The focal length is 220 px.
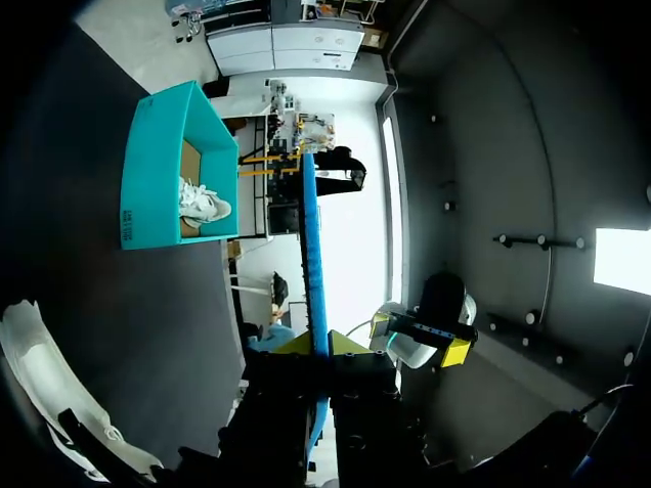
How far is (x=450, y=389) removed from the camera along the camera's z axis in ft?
8.094

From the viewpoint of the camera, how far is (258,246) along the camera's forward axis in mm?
3057

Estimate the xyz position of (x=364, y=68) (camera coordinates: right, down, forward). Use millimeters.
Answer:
(623, -2765, 2515)

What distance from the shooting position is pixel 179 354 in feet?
1.287

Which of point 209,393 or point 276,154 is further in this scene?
point 276,154

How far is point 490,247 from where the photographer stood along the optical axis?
205.3cm

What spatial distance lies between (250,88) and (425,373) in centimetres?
547.6

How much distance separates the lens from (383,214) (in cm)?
338.9

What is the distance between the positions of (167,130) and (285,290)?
9.169 ft

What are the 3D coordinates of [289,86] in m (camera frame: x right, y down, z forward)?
(-0.542, -2.396, 2.611)

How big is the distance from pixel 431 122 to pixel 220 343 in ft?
12.982

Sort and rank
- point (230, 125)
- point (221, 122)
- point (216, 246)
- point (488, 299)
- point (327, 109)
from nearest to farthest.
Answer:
point (221, 122) < point (216, 246) < point (488, 299) < point (230, 125) < point (327, 109)

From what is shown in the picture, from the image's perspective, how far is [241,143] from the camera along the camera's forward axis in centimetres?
292.8

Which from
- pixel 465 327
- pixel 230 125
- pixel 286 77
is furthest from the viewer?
pixel 230 125

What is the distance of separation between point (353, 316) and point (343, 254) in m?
1.053

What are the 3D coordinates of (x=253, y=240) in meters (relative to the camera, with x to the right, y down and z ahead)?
(-1.055, -0.047, 3.044)

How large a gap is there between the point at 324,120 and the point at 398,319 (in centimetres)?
355.7

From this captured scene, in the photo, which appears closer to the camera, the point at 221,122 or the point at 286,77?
the point at 221,122

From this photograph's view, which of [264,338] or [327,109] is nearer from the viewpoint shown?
[264,338]

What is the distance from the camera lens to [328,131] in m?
3.147

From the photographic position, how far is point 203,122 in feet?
1.318

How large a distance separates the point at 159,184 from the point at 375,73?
142.90 inches

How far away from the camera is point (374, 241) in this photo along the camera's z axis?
11.069 feet
